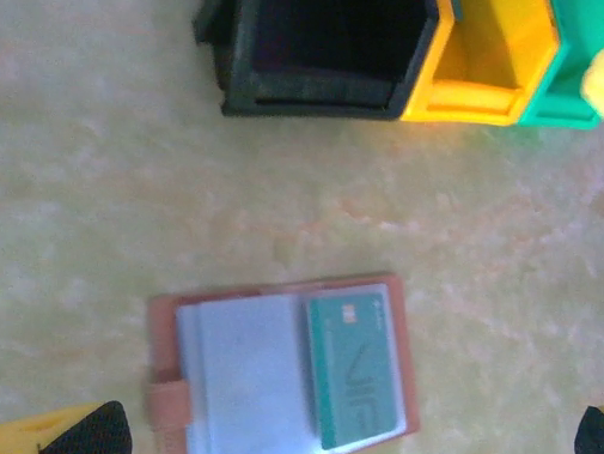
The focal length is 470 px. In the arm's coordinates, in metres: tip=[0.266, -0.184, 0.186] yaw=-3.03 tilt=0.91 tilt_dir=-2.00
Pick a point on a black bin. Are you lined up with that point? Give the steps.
Black bin: at (312, 90)
Where the gripper would land, going straight down: (168, 374)
Offset right in the picture: about 0.054 m
Offset up in the picture: about 0.155 m
Picture right, in the arm's axes = (cos(yaw), sin(yaw)) = (cos(-3.03), sin(-3.03)) = (-0.994, -0.111)
Picture up, in the arm's axes = (-sin(yaw), cos(yaw)) = (0.111, -0.994)
Move = offset right * picture right + offset up * picture up = 0.054 * (-0.994, -0.111) + 0.155 * (0.111, -0.994) = (-0.036, -0.160) m
New position = tip + move = (0.266, -0.184) + (-0.036, -0.160) = (0.230, -0.344) m
Length of the move = sqrt((-0.036)^2 + (-0.160)^2) = 0.164 m
Lined up (within 0.02 m)? 0.164 >= 0.02, so no
